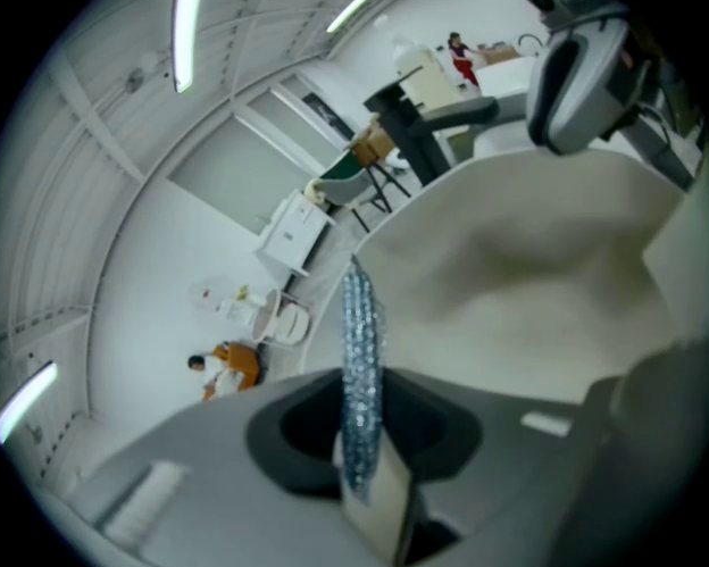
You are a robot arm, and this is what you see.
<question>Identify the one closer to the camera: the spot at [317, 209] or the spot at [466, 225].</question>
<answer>the spot at [466, 225]</answer>
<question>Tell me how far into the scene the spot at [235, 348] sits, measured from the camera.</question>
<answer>~204 cm</answer>
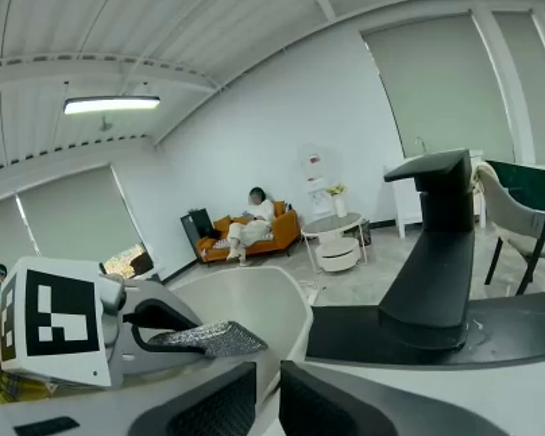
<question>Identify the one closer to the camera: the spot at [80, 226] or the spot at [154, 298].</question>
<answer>the spot at [154, 298]</answer>
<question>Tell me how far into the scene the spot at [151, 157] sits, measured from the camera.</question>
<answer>~374 cm</answer>
